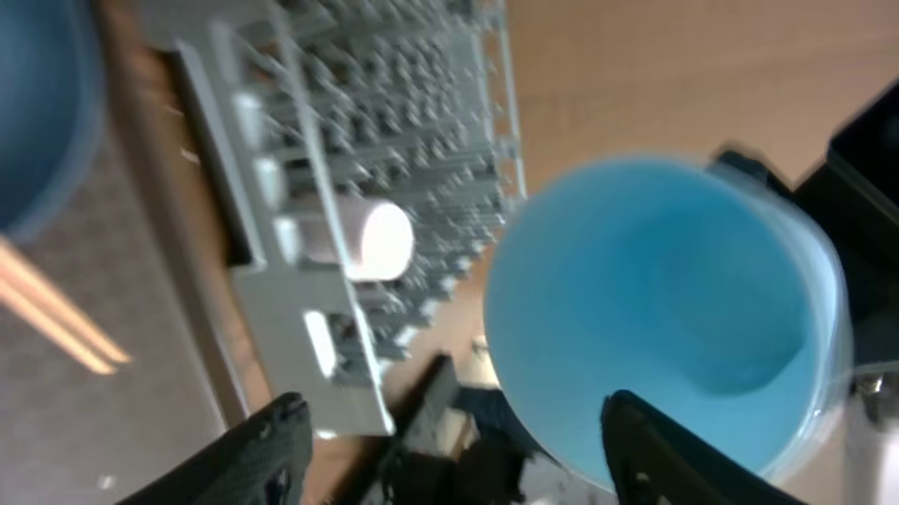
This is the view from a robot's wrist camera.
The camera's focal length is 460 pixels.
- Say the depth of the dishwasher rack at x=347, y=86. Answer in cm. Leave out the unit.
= 44.2
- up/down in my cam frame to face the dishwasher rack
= up
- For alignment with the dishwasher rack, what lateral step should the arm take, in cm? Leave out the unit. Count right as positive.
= -10.2
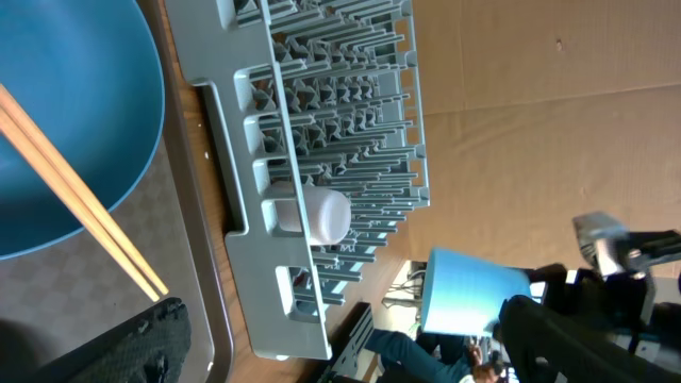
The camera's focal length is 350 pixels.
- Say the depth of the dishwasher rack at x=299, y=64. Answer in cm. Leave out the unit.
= 33.8
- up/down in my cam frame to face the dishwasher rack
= up
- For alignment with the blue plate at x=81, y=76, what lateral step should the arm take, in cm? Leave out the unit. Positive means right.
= -17.9
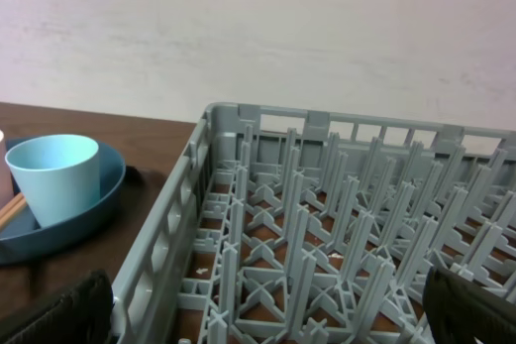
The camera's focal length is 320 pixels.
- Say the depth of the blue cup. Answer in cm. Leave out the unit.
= 28.2
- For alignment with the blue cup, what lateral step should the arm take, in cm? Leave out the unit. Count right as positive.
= -17.2
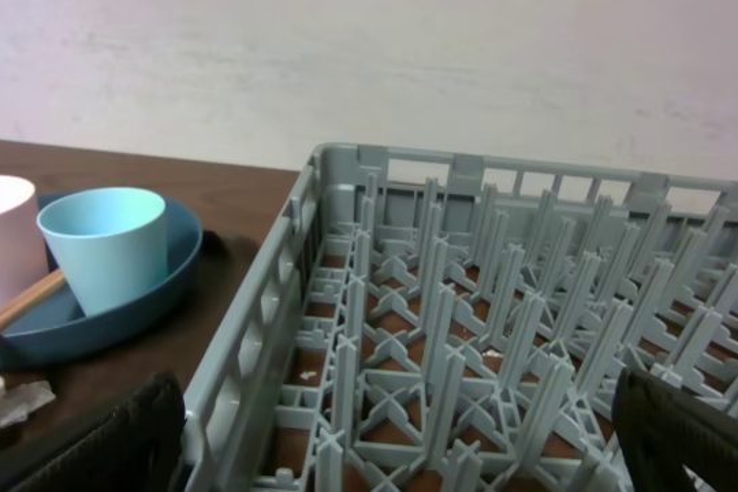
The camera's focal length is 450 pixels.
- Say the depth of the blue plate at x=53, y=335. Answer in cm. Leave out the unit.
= 26.2
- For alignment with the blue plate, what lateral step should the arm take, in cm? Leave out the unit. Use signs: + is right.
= -20.0
